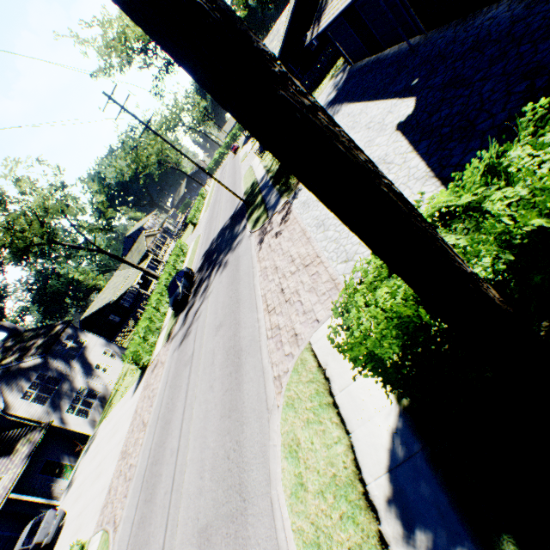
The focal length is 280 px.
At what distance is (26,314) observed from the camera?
190 ft

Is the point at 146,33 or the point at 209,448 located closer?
the point at 146,33

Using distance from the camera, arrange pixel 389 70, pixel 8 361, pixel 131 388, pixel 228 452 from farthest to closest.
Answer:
pixel 8 361 → pixel 131 388 → pixel 389 70 → pixel 228 452

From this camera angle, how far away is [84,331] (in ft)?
99.9

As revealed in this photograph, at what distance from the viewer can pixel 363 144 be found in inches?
468

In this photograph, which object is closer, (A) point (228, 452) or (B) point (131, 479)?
(A) point (228, 452)

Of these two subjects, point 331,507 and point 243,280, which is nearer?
point 331,507

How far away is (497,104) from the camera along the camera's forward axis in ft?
22.6

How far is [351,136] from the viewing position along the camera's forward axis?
13422mm

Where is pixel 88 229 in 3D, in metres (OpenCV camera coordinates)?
(-22.85, -5.62, 33.62)

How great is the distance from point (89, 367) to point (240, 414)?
26.9m

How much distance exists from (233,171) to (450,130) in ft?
147

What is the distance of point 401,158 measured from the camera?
8969 millimetres

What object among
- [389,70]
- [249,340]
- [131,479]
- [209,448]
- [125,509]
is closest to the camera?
[209,448]

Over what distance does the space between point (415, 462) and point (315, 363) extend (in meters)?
3.05

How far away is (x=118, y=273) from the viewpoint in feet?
176

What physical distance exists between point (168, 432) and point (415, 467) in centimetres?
1095

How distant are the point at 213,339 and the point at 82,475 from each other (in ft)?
53.2

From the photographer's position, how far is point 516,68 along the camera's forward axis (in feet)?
23.1

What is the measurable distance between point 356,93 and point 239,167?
3078 centimetres

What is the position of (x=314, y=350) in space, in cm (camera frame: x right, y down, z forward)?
(105, 197, 720)

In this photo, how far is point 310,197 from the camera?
1341 centimetres

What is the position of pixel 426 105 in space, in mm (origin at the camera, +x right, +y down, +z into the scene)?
(5244, -5868, 9508)
